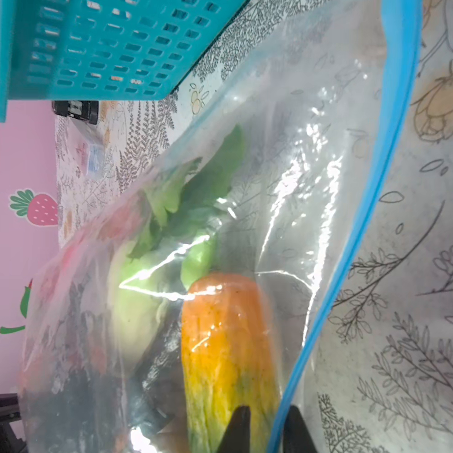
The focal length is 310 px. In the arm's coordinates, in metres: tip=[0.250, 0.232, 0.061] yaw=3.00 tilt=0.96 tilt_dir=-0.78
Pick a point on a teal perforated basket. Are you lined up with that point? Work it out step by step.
Teal perforated basket: at (84, 42)
Where the gripper would land if it went straight down: (353, 382)
Error right in the picture ≈ -0.108 m
Error up in the picture ≈ 0.157 m
Picture right, in the arm's axes = (cos(yaw), sin(yaw)) = (cos(3.00), sin(3.00)) = (-0.990, 0.141)
Picture up, in the arm's axes = (-sin(yaw), cos(yaw)) = (-0.141, -0.990)
Move = error right × picture right + error up × picture up = -0.108 × (-0.990, 0.141) + 0.157 × (-0.141, -0.990) = (0.085, -0.171) m
Goal = tip + move = (0.250, 0.232) + (0.085, -0.171) = (0.335, 0.061) m
Length of the move = √(0.085² + (-0.171)²) = 0.191 m
Lined up (within 0.02 m)? 0.191 ≥ 0.02, so no
